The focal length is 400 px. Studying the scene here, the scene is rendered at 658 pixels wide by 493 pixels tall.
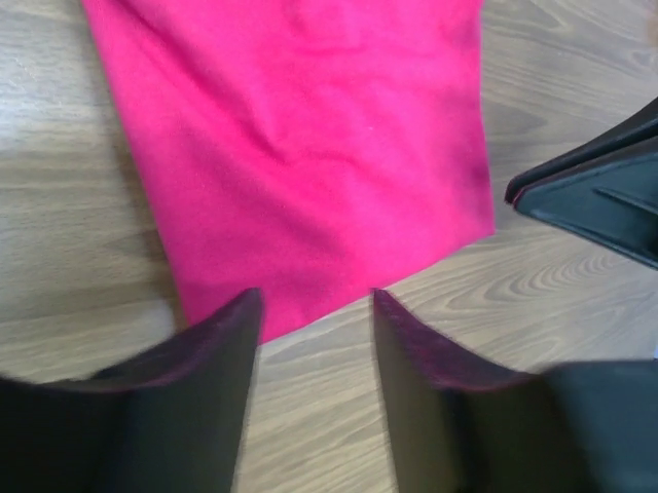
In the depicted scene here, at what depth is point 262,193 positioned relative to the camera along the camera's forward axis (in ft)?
0.57

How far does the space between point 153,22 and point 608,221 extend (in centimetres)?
21.8

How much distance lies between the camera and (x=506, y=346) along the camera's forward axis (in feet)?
1.15

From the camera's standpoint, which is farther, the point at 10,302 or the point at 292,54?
the point at 292,54

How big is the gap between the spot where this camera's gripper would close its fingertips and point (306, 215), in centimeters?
5.0

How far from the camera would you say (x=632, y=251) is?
0.20 metres

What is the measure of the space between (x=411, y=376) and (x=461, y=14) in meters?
0.21

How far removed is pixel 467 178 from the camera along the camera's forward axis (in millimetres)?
253

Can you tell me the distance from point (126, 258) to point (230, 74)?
0.08 m

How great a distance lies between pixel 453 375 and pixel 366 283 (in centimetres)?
14.0

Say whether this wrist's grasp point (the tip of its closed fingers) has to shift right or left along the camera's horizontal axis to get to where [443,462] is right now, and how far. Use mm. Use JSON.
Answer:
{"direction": "right", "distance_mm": 28}

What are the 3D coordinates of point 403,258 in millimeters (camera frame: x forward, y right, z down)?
(225, 40, 3)

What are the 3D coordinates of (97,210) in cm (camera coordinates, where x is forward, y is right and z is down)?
(15.2, -8.9, -1.6)

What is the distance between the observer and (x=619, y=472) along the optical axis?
37 mm

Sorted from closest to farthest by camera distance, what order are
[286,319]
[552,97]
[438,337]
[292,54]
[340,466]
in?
1. [438,337]
2. [292,54]
3. [286,319]
4. [340,466]
5. [552,97]

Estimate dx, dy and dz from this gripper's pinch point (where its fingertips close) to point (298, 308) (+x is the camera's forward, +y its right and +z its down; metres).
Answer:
(0.046, -0.010, 0.011)

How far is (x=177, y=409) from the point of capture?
0.09 meters

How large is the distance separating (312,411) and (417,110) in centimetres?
18.0

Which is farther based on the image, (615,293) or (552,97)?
(615,293)

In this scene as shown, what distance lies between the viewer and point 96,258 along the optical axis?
15.4 cm

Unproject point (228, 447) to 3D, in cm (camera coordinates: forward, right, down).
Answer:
(12.8, -3.3, 6.2)

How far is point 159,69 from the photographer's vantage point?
5.72 inches

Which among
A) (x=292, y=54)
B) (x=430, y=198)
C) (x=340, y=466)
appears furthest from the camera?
(x=340, y=466)

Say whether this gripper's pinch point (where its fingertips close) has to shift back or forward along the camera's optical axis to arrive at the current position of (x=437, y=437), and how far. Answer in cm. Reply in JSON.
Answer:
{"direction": "back", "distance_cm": 6.7}

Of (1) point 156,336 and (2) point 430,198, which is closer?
(1) point 156,336

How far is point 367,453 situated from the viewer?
0.878 feet

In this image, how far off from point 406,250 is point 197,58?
0.14m
